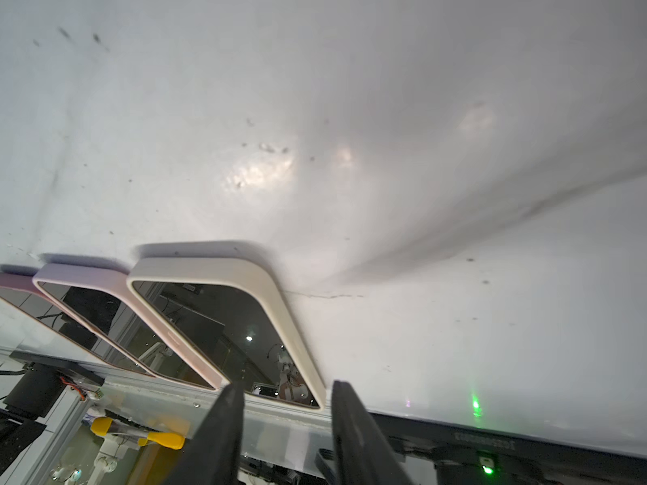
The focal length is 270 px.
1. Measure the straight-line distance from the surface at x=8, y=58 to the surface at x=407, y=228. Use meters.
approximately 0.117 m
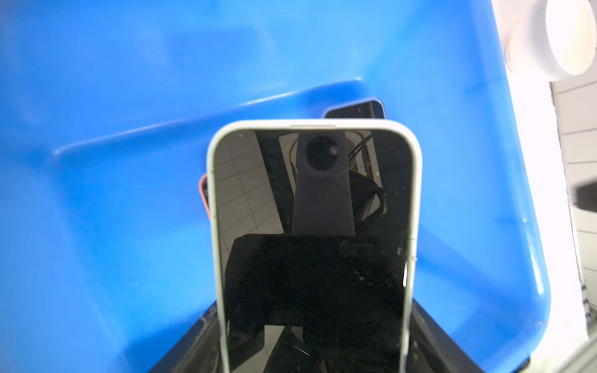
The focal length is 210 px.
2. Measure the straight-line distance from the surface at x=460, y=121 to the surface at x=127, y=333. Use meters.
approximately 0.348 m
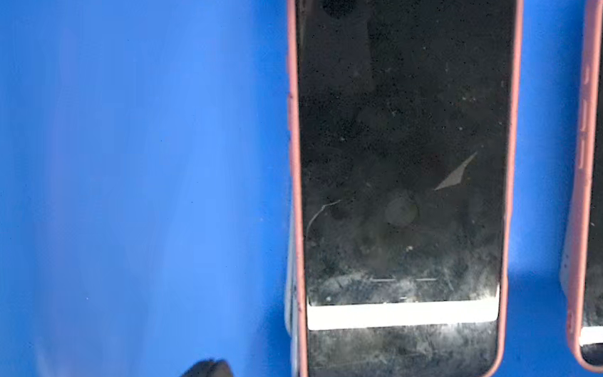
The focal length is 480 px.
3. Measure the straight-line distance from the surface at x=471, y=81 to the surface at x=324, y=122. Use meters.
approximately 0.048 m
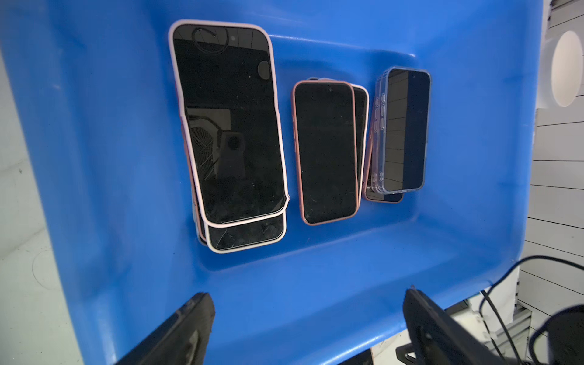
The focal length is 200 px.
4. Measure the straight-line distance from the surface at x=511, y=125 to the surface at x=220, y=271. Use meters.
approximately 0.354 m
